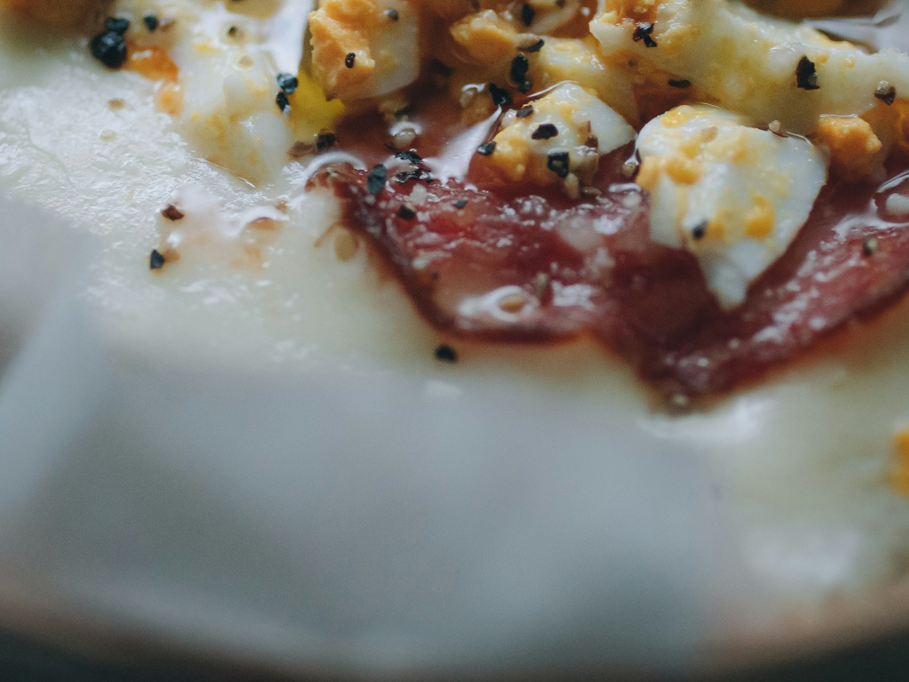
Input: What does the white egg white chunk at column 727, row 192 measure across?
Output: 1.2 cm.
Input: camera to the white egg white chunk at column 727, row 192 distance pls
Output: 13.3 cm.
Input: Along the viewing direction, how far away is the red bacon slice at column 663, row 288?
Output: 13.4 cm.
